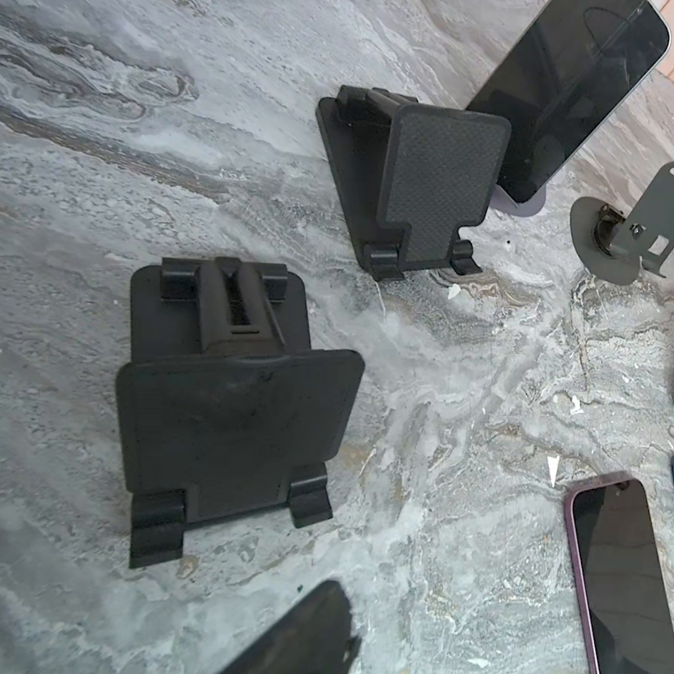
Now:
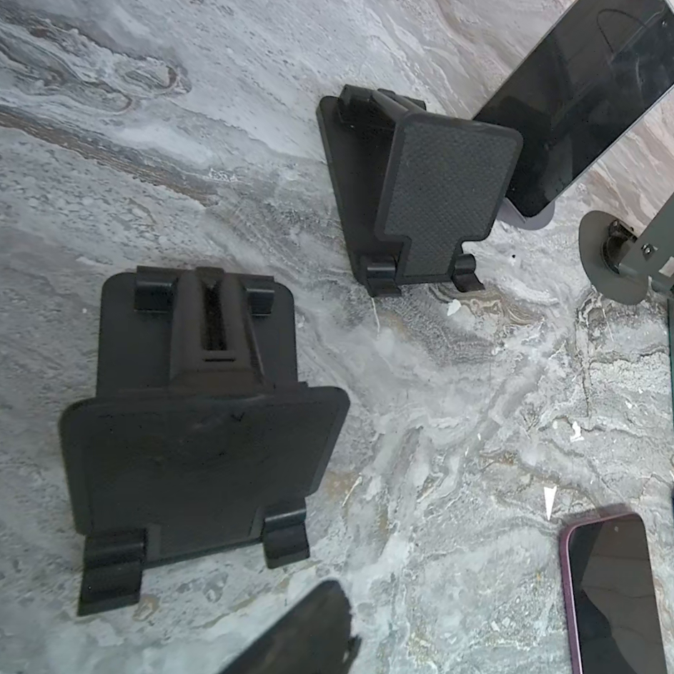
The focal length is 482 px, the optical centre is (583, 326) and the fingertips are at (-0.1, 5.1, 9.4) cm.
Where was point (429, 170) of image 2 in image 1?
[425, 158]
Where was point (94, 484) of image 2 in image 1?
[142, 443]
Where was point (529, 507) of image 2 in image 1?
[534, 475]
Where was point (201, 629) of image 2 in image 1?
[238, 586]
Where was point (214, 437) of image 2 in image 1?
[246, 396]
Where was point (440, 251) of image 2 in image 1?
[439, 236]
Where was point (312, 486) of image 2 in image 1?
[333, 450]
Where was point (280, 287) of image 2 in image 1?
[292, 275]
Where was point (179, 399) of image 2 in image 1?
[215, 359]
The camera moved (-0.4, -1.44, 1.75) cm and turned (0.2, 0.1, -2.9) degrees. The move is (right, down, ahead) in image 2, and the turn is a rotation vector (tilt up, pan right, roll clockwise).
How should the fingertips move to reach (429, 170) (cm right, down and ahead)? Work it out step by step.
In image 1: (425, 158)
Lens distortion: small, but non-square pixels can throw off triangulation
Estimated depth ≈ 23.8 cm
Right of the camera ≈ -7.6 cm
Down from the camera ≈ -7.3 cm
Offset = (right, down, depth) - fingertips = (-7.6, -7.3, 23.8) - (-0.1, 5.1, 9.4) = (-7.5, -12.4, 14.4) cm
Would the fingertips close on that exact spot? no
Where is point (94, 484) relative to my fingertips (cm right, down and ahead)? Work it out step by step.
In image 1: (142, 443)
Lens distortion: small
Without the rotation = (142, 443) rotated by (-0.2, -0.1, 2.9) degrees = (135, 422)
Parallax in y = 422 - 484 = -62 px
Pixels from centre = 422 - 326 = 96 px
Depth = (focal length × move down - pixels from centre × move ahead) / parallax = (482 × (-1.44) - 96 × 1.75) / (-62) = (-694.08 - 168) / (-62) = -862.08 / (-62) = 13.9 cm
Right of the camera ≈ -14.1 cm
Down from the camera ≈ 4.2 cm
Offset = (right, down, depth) - fingertips = (-14.1, 4.2, 13.9) - (-0.1, 5.1, 9.4) = (-14.0, -0.9, 4.5) cm
Would the fingertips close on that exact spot? no
